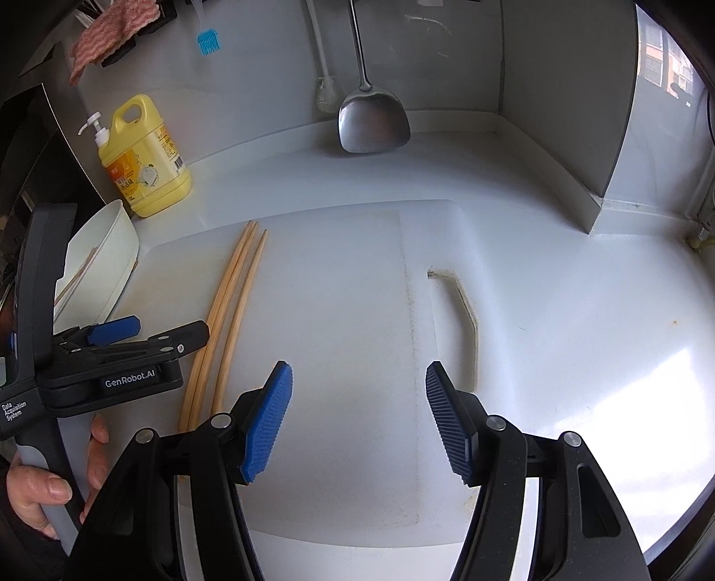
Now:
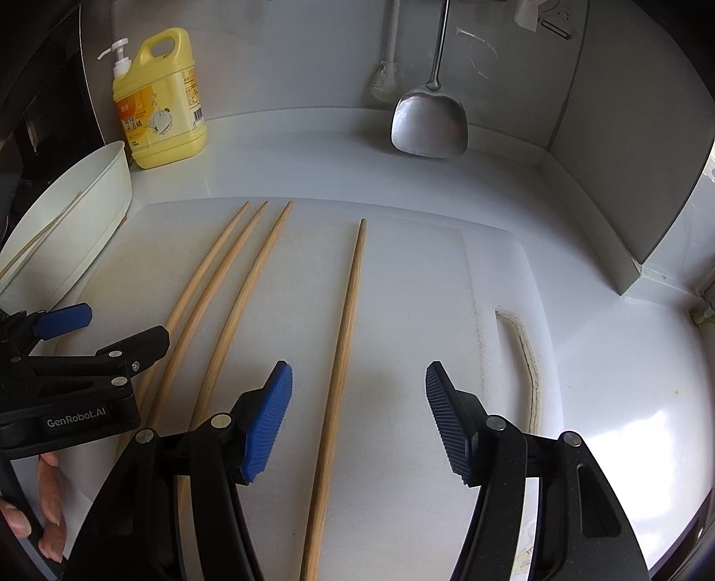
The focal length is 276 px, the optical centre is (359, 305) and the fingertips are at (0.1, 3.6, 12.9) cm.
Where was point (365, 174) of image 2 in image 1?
[322, 182]
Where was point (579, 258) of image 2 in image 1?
[538, 209]
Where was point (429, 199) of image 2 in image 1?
[376, 190]
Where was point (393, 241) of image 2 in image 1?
[340, 233]
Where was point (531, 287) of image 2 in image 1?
[467, 243]
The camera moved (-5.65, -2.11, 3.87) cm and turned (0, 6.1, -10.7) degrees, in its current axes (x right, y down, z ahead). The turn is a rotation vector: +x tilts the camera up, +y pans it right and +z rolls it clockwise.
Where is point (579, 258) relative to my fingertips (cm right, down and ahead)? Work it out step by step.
In image 1: (538, 209)
Lens distortion: too large to triangulate
Estimated depth ~ 22.3 cm
Right of the camera ~ 23.7 cm
Down from the camera ~ -5.0 cm
From the fingertips = (right, down, depth) - fingertips = (23.7, -5.0, 22.3) - (0.1, 3.6, 12.9) = (23.6, -8.6, 9.4) cm
Between the fingers? no
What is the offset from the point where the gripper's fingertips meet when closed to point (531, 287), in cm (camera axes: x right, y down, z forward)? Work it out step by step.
In image 1: (467, 243)
Lens distortion: too large to triangulate
Estimated depth ~ 18.0 cm
Right of the camera ~ 13.0 cm
Down from the camera ~ -1.4 cm
From the fingertips = (right, down, depth) - fingertips = (13.0, -1.4, 18.0) - (0.1, 3.6, 12.9) = (12.9, -5.0, 5.1) cm
Between the fingers? no
